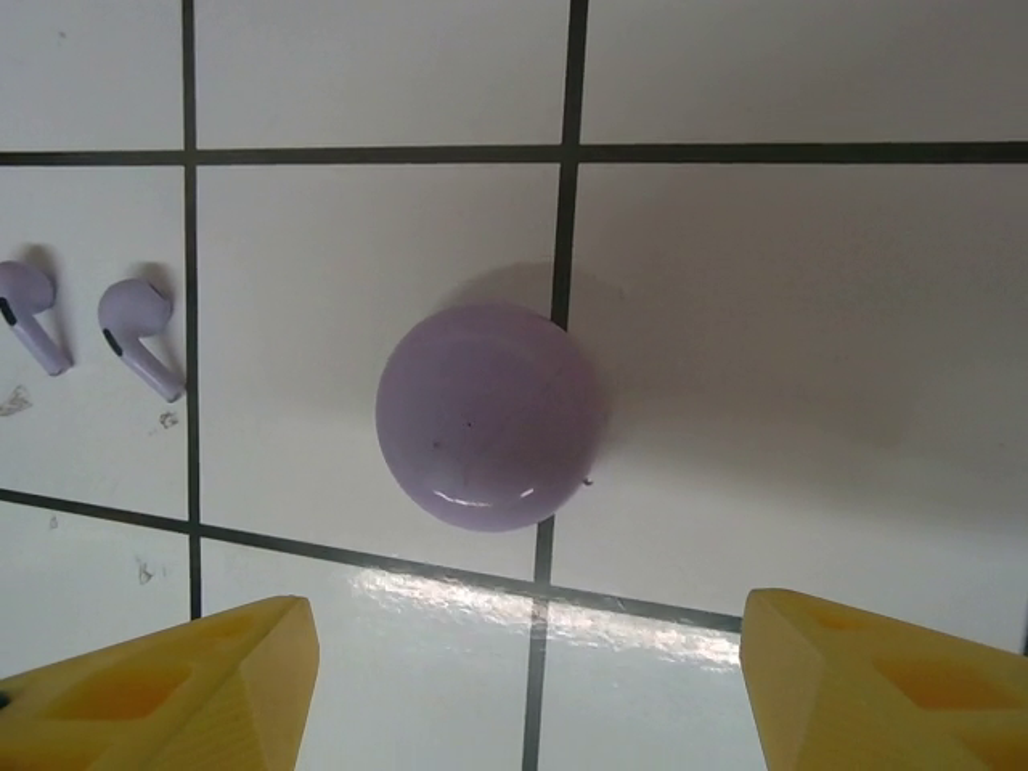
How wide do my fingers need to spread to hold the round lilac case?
Approx. 4.9 centimetres.

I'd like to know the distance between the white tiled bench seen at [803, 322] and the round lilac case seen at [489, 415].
Approx. 6.7 centimetres.

